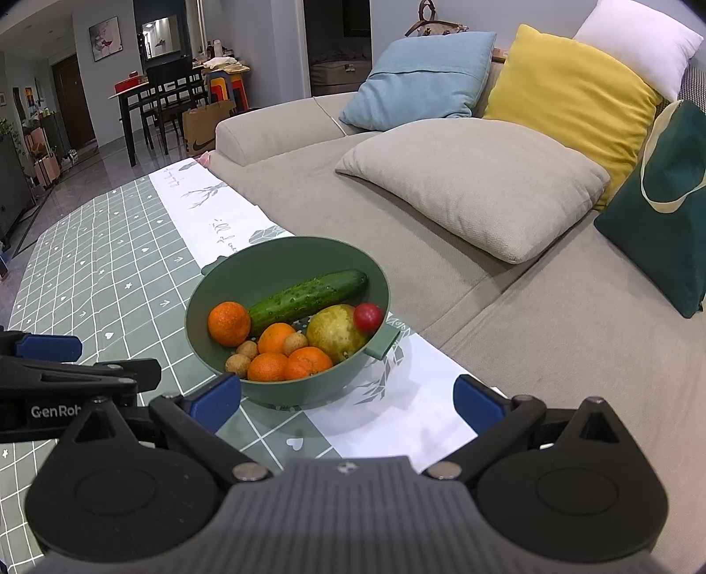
**Question:** Report the depth value at the spot at (92, 164). Report lengths in cm. Round it. Format: JSON
**Answer:** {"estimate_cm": 299}

**Question:** Give me the depth of the spot at (276, 285). Report lengths in cm. Round it. Format: JSON
**Answer:** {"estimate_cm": 39}

**Question:** Q: distance between the spot at (274, 74) and the spot at (93, 336)? Report lengths in cm. Round it. Format: JSON
**Answer:** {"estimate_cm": 240}

**Question:** What distance is the spot at (484, 442) from the camera at? Report lengths in cm. Round it. Format: JSON
**Answer:** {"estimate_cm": 7}

**Question:** Give me the range from the camera to the spot at (123, 86). Report lengths in cm. Round it. Format: JSON
**Answer:** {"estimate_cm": 199}

**Question:** how far away is the spot at (119, 196) from the camera in this shot
Report lengths in cm. Round it. Format: JSON
**Answer:** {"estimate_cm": 77}

